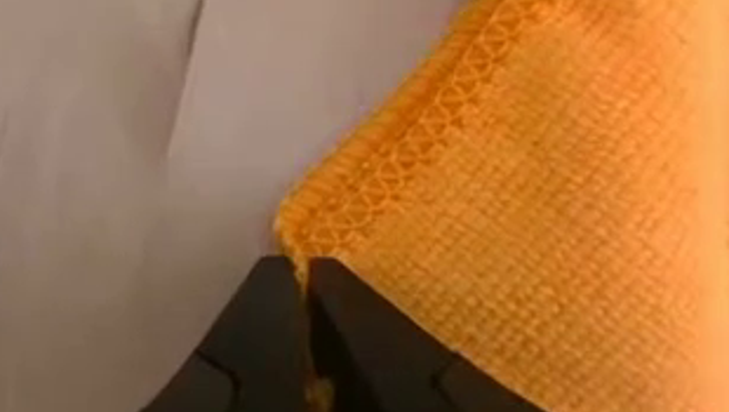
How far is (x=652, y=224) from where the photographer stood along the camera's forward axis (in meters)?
0.119

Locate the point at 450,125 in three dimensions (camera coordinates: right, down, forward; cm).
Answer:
(1.2, -1.2, 11.7)

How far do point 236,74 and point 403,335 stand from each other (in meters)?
0.053

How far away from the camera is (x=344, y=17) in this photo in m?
0.122

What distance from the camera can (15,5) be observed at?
0.355 feet

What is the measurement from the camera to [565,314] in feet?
0.381

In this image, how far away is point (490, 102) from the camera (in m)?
0.119

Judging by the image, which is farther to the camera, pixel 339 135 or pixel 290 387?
pixel 339 135

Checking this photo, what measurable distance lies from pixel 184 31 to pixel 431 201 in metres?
0.045

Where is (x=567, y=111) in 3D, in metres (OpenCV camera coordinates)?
(0.030, -0.014, 0.120)

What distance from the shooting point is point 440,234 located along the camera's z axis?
115mm

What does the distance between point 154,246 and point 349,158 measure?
3.2 centimetres

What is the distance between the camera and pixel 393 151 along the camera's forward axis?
4.53 inches

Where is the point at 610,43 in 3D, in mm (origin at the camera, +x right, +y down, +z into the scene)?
(37, -25, 122)

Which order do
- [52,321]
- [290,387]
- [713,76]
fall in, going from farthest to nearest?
1. [713,76]
2. [52,321]
3. [290,387]

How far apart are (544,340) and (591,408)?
0.46 inches

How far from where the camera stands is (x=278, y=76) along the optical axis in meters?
0.118

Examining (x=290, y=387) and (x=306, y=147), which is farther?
(x=306, y=147)

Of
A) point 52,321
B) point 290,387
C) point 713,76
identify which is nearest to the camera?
point 290,387

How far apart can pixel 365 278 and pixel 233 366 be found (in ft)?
0.134

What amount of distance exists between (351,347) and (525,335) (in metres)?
0.043

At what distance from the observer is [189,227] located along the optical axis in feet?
0.369
